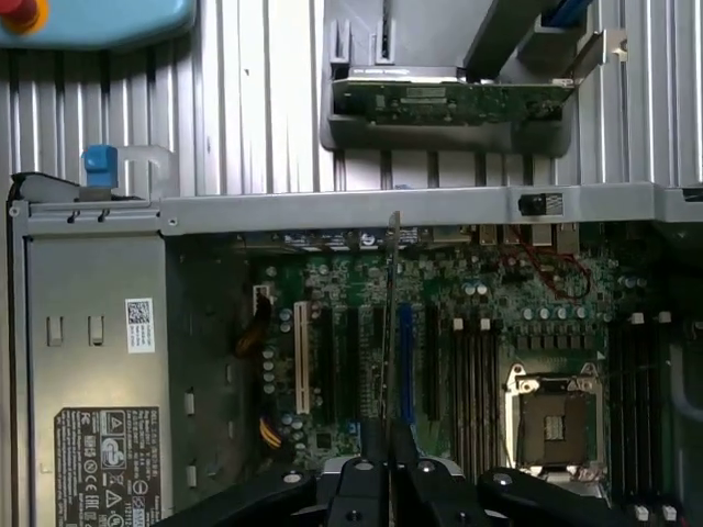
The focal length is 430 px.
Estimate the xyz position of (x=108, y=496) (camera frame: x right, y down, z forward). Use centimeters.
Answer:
(-11.4, 10.8, 20.2)

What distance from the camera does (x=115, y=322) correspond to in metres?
0.202

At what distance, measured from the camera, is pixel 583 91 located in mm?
365

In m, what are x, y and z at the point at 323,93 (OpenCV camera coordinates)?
(-0.023, -0.148, 0.364)

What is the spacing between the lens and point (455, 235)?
23.6cm

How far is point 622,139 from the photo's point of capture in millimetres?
364

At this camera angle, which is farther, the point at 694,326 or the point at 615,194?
the point at 694,326

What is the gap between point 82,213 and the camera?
0.201 metres

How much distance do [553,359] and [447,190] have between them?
0.219 metres

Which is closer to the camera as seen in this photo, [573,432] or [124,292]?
[124,292]

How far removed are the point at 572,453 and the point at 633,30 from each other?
1.176ft

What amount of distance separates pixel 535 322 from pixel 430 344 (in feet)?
0.284

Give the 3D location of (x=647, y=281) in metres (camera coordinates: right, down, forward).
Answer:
(0.234, 0.010, 0.338)

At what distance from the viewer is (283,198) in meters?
0.196

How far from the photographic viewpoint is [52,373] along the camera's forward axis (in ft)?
0.662

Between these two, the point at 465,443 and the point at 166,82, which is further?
the point at 166,82

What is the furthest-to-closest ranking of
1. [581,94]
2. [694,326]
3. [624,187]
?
[581,94] → [694,326] → [624,187]

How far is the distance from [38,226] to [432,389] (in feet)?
0.904

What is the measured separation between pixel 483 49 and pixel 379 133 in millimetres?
98

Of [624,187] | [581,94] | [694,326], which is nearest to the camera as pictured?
[624,187]

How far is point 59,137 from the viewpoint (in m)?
0.371

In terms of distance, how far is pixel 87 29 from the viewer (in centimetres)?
33.1

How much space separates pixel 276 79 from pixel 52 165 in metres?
0.208
